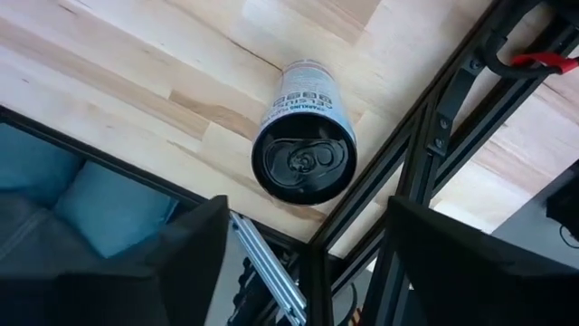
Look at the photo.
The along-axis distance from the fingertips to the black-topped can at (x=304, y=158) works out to 0.049 metres.
